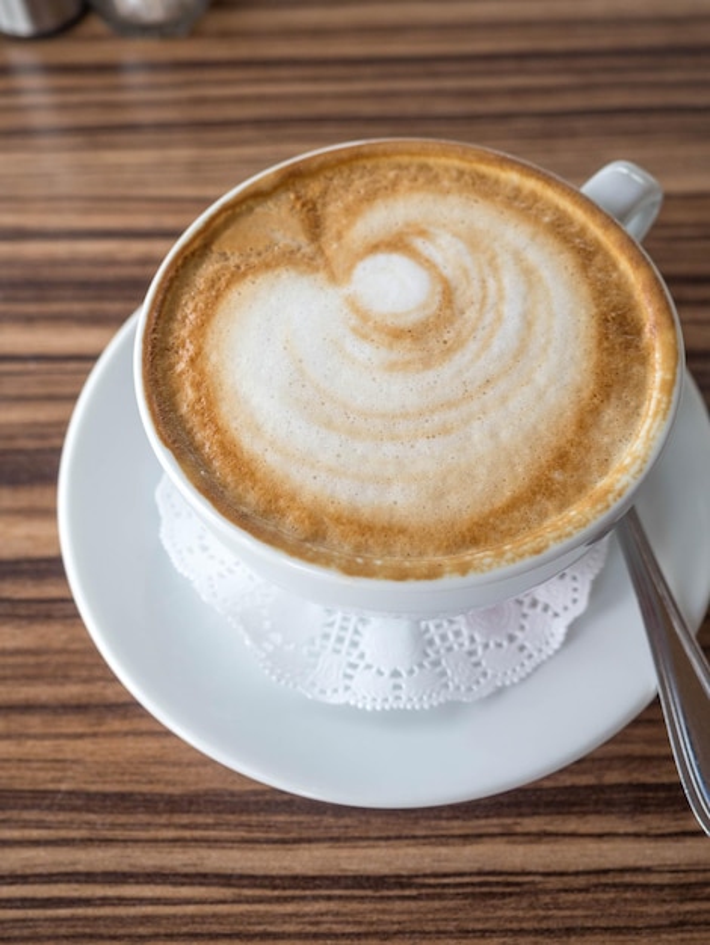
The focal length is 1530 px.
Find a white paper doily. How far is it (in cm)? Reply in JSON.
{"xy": [376, 637], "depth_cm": 33.2}
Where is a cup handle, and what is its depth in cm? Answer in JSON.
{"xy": [627, 195], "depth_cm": 35.9}
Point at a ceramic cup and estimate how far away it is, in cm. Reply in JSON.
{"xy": [438, 591], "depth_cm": 29.3}
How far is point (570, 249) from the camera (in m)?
0.338
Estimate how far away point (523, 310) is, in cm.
32.8
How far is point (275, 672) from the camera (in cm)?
33.0
